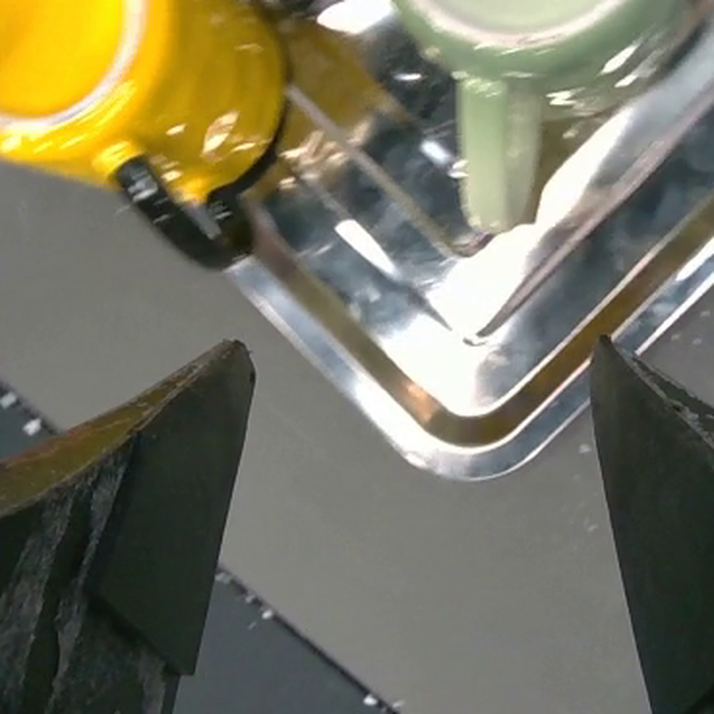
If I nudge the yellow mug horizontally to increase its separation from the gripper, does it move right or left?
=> Left
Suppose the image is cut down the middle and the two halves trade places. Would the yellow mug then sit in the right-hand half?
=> Yes
